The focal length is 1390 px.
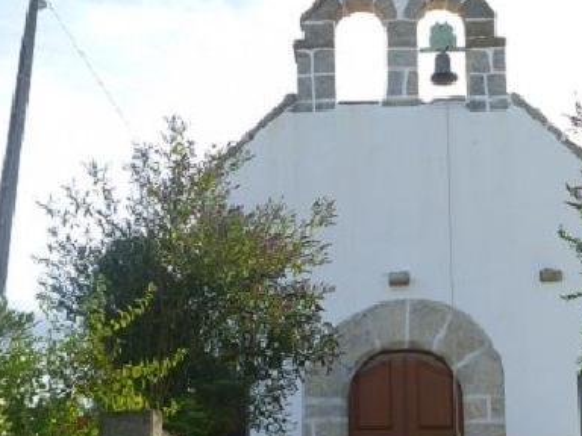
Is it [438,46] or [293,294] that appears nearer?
[293,294]

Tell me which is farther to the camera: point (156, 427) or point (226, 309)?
point (226, 309)

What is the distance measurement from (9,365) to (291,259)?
404 cm

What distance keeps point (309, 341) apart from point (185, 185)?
181cm

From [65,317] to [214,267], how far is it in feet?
4.32

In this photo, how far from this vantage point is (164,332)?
11.3 meters

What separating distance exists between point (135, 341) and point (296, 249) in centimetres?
172

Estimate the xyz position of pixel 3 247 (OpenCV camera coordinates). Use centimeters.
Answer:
(-245, 25, 1190)

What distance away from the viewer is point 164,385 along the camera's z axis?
11246 millimetres

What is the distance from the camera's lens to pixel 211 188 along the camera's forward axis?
11855mm

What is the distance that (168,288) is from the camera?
1140 centimetres

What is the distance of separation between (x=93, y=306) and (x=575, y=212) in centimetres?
672

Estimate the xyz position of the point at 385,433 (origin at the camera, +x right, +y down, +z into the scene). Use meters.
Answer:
(1.01, 2.30, 14.70)

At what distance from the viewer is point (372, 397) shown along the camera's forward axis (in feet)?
48.5

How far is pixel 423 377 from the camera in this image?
14.8m

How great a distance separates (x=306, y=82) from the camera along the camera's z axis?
15569 millimetres

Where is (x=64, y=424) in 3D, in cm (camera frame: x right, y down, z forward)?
(-151, 138, 928)

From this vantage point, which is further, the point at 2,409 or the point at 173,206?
the point at 173,206

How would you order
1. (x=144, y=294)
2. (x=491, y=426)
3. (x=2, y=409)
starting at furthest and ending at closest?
(x=491, y=426)
(x=144, y=294)
(x=2, y=409)

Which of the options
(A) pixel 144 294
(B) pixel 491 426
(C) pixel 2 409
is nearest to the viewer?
(C) pixel 2 409

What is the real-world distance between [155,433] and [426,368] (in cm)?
564

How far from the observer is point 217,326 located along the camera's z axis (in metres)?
11.6

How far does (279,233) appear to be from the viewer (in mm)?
12197
